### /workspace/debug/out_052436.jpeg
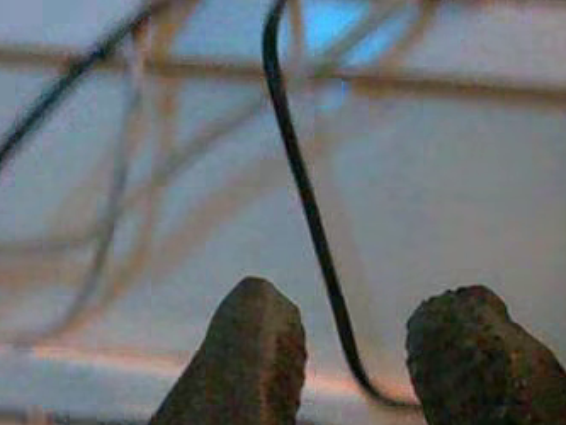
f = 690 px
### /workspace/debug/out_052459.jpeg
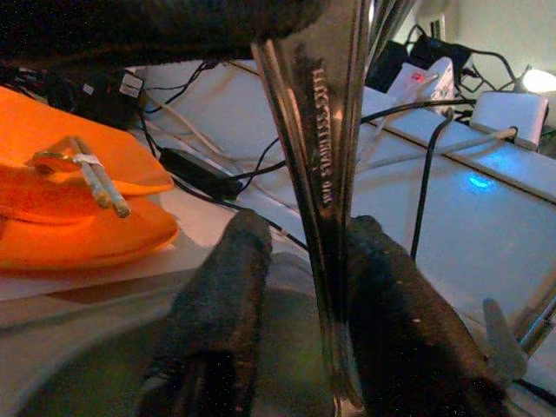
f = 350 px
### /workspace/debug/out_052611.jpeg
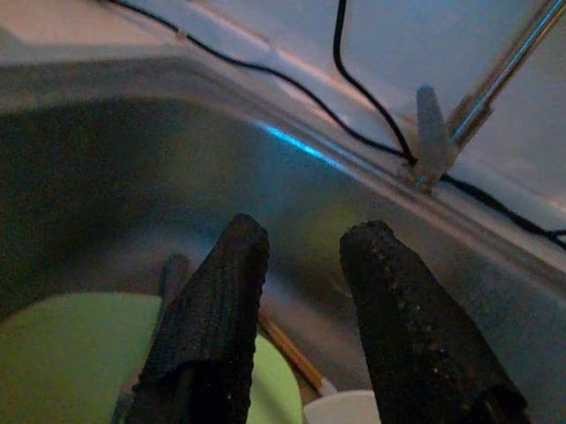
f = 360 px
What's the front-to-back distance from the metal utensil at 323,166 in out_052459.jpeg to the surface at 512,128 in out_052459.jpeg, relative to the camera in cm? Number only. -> 31
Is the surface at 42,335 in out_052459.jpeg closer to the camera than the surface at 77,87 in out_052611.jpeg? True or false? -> true
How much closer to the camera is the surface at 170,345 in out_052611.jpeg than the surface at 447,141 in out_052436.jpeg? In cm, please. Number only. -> 28
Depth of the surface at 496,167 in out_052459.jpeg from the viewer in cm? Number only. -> 40
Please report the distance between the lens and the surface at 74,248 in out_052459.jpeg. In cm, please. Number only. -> 25
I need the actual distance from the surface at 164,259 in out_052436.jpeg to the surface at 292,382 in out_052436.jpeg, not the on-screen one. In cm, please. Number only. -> 30
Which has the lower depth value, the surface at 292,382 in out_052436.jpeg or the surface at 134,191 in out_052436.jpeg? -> surface at 292,382 in out_052436.jpeg
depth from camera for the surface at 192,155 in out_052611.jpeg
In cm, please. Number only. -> 32
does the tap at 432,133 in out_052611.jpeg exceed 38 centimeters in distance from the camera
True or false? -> false
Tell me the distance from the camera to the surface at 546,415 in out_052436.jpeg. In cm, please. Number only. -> 7
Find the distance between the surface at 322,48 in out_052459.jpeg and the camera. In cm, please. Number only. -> 6
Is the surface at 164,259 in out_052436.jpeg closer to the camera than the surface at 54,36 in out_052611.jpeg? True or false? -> false
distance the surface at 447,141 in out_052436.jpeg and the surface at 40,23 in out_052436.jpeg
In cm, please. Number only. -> 21
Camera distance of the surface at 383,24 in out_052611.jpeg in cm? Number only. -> 34
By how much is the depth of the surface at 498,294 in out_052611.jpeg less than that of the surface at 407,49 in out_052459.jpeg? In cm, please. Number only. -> 22
